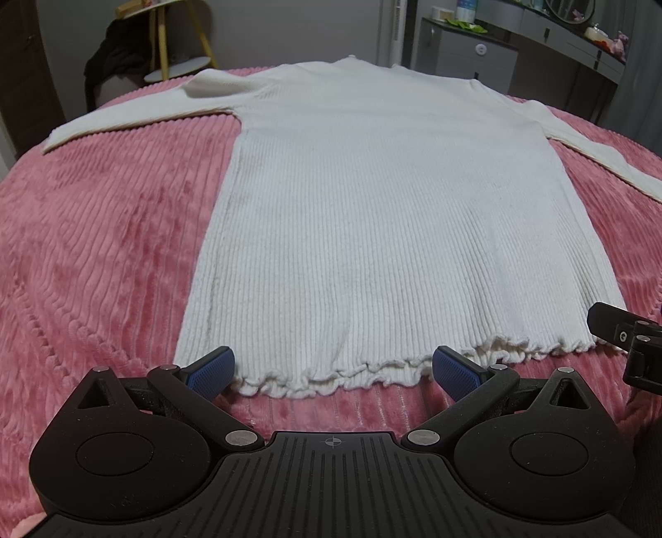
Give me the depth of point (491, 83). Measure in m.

Approximately 1.122 m.

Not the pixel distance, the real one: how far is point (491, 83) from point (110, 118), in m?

Approximately 1.506 m.

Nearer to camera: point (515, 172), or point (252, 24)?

Point (515, 172).

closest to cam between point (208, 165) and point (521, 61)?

Point (208, 165).

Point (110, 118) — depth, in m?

Approximately 0.347 m.

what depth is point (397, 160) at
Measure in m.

Approximately 0.275 m.

